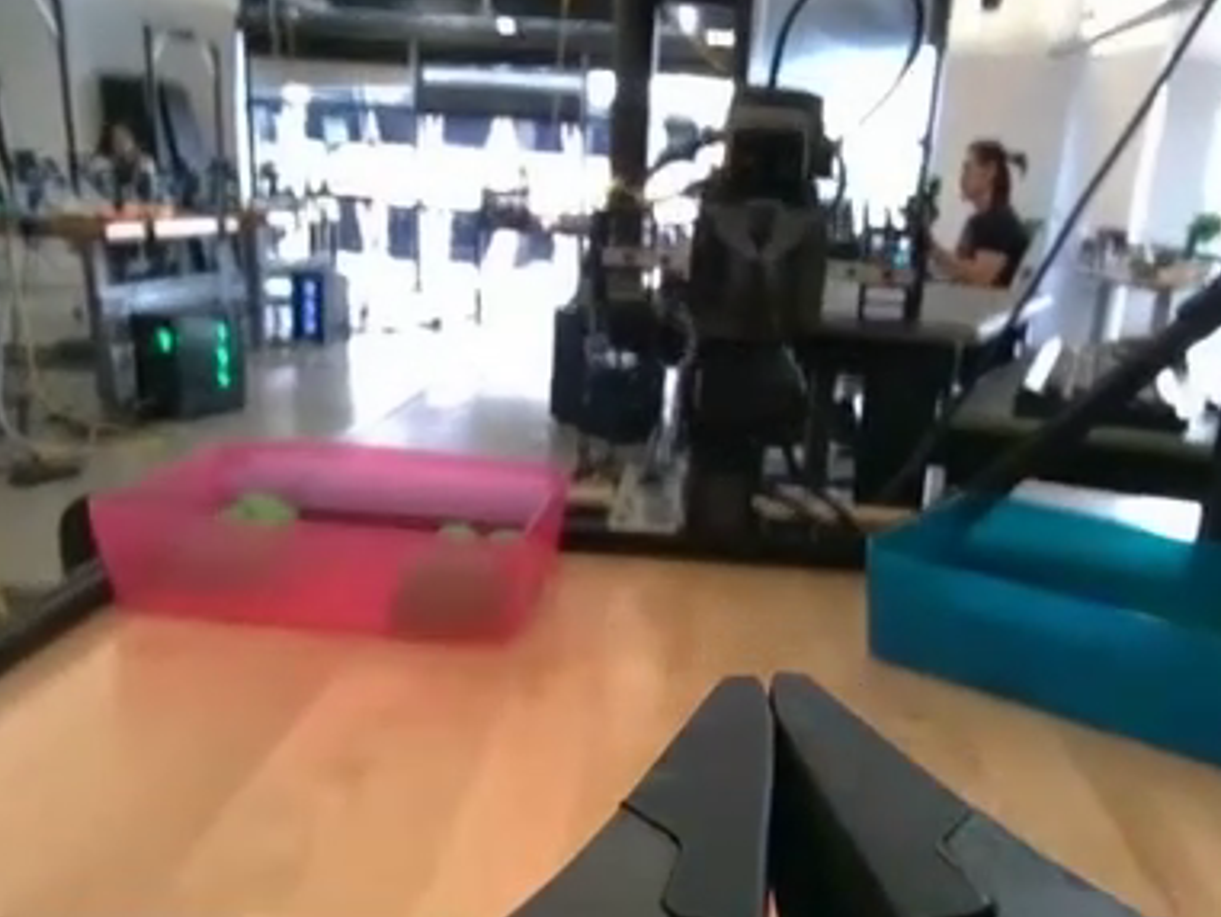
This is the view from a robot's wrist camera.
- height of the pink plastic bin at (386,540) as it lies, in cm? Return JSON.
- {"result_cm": 6.2}
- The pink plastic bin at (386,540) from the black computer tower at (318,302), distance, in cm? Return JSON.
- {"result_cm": 460.0}
